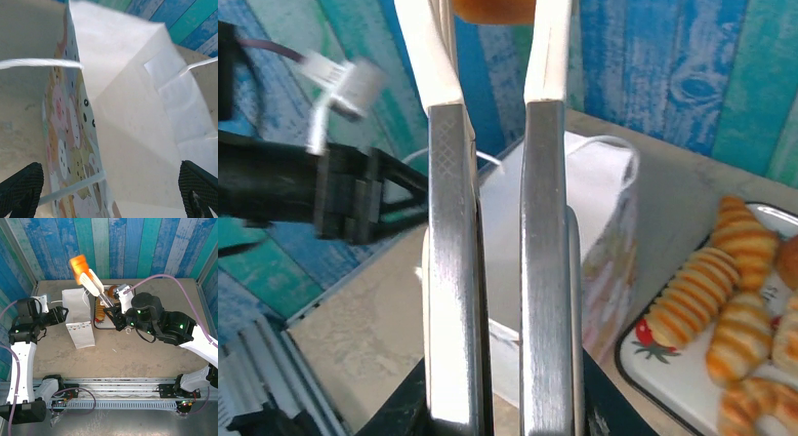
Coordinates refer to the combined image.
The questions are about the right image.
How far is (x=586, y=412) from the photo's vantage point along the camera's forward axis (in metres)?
0.072

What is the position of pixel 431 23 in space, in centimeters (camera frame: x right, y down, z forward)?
(-1.6, -3.9, 8.2)

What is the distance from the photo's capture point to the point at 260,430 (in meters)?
0.395

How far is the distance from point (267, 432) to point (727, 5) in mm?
776

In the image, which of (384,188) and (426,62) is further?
(384,188)

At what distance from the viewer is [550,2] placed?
0.078 m

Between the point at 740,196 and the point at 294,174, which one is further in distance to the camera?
the point at 740,196

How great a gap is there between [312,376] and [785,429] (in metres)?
0.607

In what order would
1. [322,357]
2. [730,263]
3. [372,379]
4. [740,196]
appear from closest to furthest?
1. [730,263]
2. [372,379]
3. [322,357]
4. [740,196]

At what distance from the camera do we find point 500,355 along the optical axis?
34.9 cm

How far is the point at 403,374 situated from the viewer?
0.557 meters

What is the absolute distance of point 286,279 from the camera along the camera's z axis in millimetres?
683

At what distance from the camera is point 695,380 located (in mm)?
474

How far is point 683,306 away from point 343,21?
0.592 m

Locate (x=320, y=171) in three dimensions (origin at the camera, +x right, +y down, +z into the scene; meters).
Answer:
(-0.129, -0.032, 0.274)

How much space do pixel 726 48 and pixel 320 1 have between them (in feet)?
1.910

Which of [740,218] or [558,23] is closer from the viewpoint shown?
[558,23]

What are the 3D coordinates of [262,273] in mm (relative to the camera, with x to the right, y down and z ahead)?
(-402, 91, 644)

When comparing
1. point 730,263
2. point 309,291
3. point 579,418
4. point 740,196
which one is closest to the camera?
point 579,418

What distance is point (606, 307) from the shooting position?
414 mm

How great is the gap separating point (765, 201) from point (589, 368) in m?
0.672

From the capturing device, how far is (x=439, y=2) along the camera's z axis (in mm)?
88

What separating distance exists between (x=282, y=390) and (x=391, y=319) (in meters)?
0.186
